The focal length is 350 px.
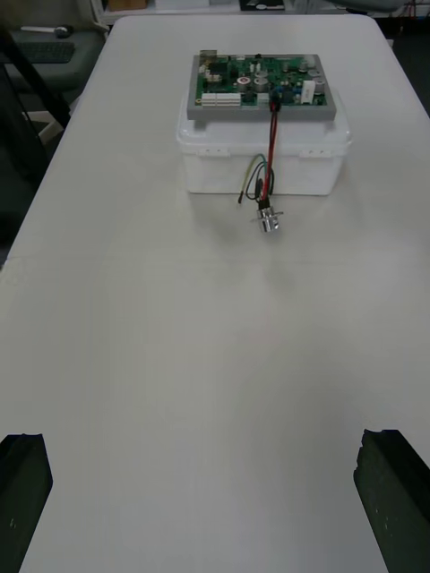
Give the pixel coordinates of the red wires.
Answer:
[271, 142]

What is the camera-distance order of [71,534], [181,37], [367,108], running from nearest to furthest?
[71,534], [367,108], [181,37]

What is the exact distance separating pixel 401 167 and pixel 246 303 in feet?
1.35

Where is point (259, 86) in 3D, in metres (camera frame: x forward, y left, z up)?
(0.468, -0.063, 0.267)

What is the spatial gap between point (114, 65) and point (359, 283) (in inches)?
31.13

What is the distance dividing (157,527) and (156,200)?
44.9 cm

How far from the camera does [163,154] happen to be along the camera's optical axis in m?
0.65

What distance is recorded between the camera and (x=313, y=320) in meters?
0.45

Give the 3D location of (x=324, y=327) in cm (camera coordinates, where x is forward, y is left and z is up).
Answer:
(44.8, -14.4, -5.4)

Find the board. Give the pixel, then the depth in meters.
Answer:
(260, 81), 0.467 meters

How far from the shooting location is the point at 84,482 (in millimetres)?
350

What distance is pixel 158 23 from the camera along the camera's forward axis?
1004mm

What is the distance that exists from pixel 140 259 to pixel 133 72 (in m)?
0.57

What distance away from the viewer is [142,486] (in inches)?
13.70

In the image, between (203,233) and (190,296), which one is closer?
(190,296)

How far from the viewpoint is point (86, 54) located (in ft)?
4.45

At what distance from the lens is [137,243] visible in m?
0.53

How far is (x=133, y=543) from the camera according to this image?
322mm

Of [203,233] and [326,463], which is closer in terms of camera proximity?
[326,463]

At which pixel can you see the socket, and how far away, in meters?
(268, 222), 0.493 meters
